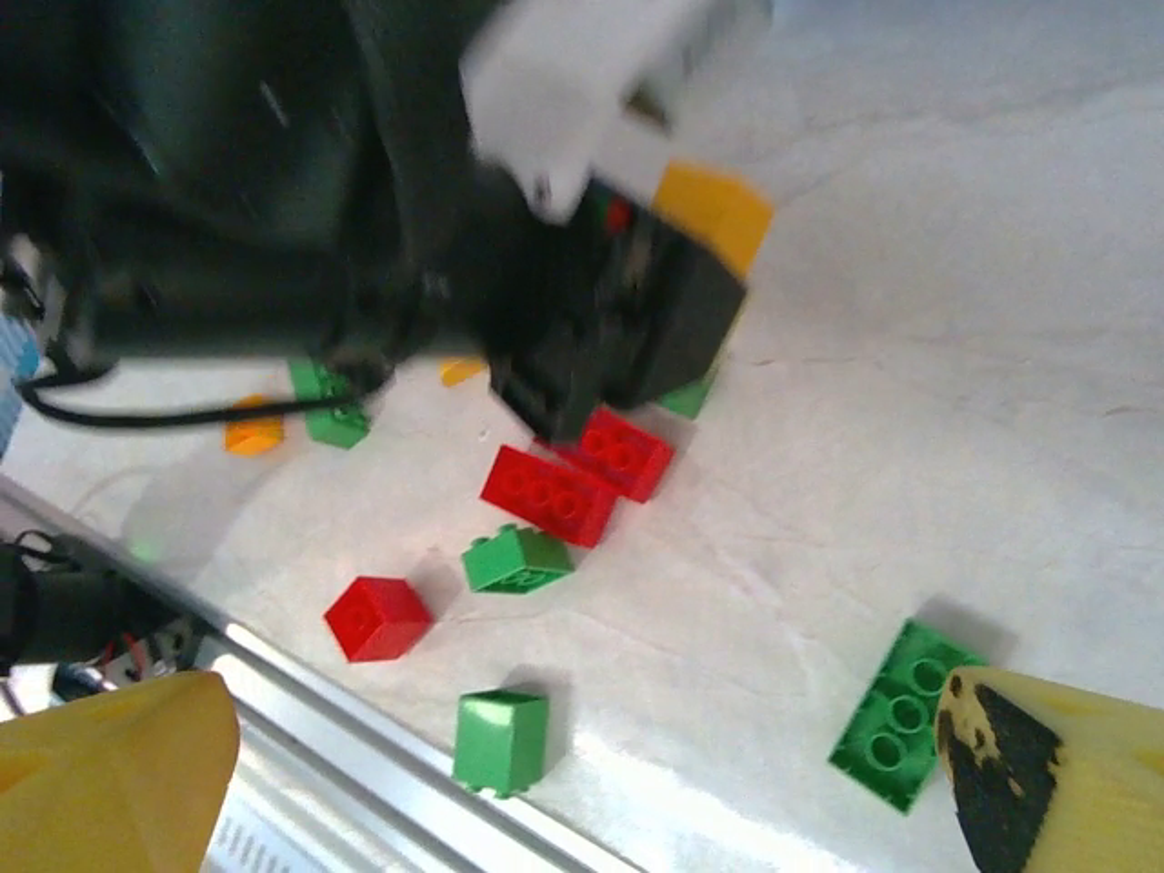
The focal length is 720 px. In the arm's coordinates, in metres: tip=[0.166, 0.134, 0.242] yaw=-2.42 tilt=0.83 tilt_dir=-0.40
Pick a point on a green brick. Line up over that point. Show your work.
Green brick: pixel (522, 559)
Going straight down, the gripper lands at: (829, 656)
Offset right in the picture ≈ -0.122 m
Offset up in the picture ≈ 0.043 m
Picture right, in the arm's axes = (cos(yaw), sin(yaw)) = (cos(-2.42), sin(-2.42)) = (-0.751, -0.661)
Picture up, in the arm's axes = (-sin(yaw), cos(yaw)) = (0.661, -0.751)
Move = offset right × picture right + offset up × picture up = -0.122 × (-0.751, -0.661) + 0.043 × (0.661, -0.751) = (0.120, 0.048) m
New position = tip + move = (0.166, 0.134) + (0.120, 0.048) = (0.286, 0.182) m
Distance to move = √(0.120² + 0.048²) = 0.129 m
Already lined up (within 0.02 m)? 0.129 ≥ 0.02, so no
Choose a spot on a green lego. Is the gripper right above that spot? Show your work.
Green lego: pixel (883, 750)
Going straight down, the gripper lands at: (829, 656)
Offset right in the picture ≈ 0.018 m
Offset up in the picture ≈ -0.034 m
Picture right, in the arm's axes = (cos(yaw), sin(yaw)) = (cos(-2.42), sin(-2.42)) = (-0.751, -0.661)
Picture up, in the arm's axes = (-sin(yaw), cos(yaw)) = (0.661, -0.751)
Move = offset right × picture right + offset up × picture up = 0.018 × (-0.751, -0.661) + (-0.034) × (0.661, -0.751) = (-0.036, 0.014) m
New position = tip + move = (0.166, 0.134) + (-0.036, 0.014) = (0.130, 0.148) m
Distance to move = √((-0.036)² + 0.014²) = 0.039 m
Lined up (within 0.02 m)? 0.039 ≥ 0.02, so no
